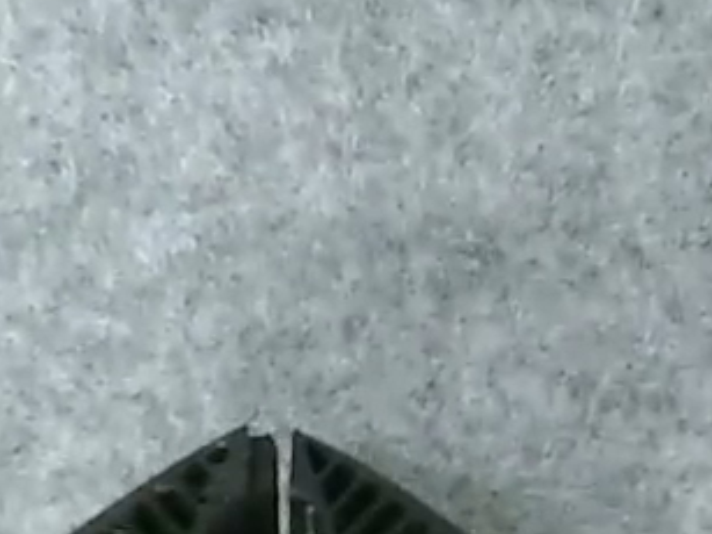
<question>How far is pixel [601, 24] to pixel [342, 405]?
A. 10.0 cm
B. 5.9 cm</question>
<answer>B</answer>
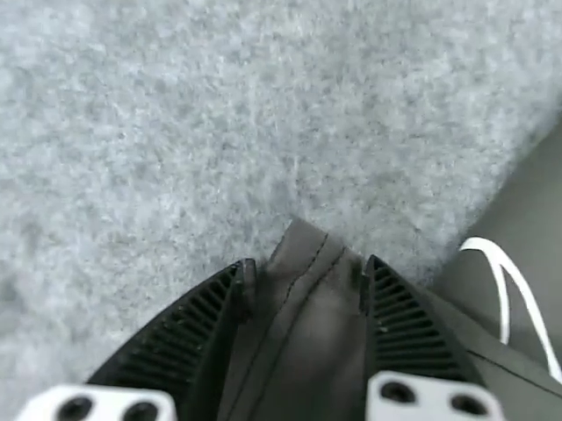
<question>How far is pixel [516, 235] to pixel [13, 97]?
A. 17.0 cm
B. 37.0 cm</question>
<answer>A</answer>
